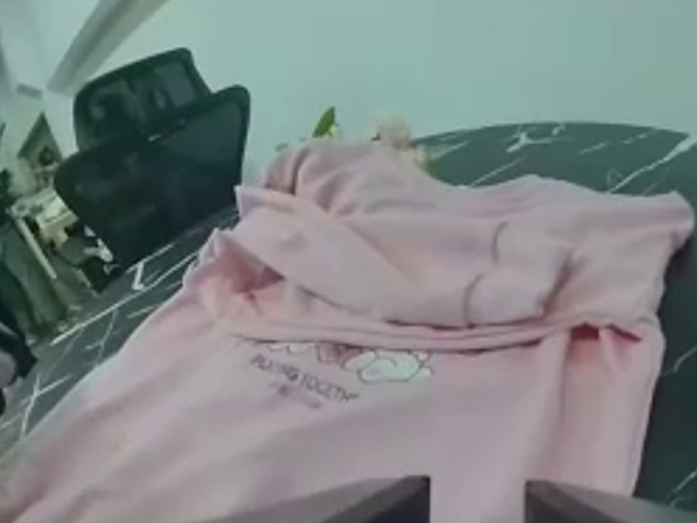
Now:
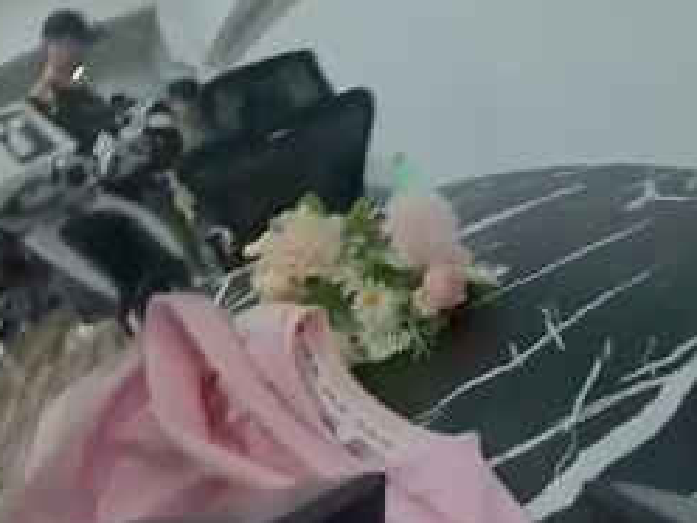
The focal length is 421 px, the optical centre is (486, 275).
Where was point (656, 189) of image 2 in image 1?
[528, 137]
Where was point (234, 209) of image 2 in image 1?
[110, 224]
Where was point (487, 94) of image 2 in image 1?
[360, 87]
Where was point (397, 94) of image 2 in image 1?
[267, 87]
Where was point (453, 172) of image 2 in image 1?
hidden
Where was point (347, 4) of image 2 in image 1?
[211, 10]
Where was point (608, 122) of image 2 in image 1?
[475, 102]
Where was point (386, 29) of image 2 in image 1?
[254, 32]
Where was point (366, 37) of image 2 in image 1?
[233, 42]
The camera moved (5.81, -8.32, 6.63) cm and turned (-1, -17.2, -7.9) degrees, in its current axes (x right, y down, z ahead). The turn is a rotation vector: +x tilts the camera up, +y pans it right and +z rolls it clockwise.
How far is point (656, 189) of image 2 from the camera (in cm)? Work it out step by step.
Same point in image 1: (528, 137)
Lens distortion: too large to triangulate
Depth ≈ 46.6 cm
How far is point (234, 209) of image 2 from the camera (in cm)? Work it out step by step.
Same point in image 1: (110, 224)
Lens distortion: too large to triangulate
Depth ≈ 99.0 cm
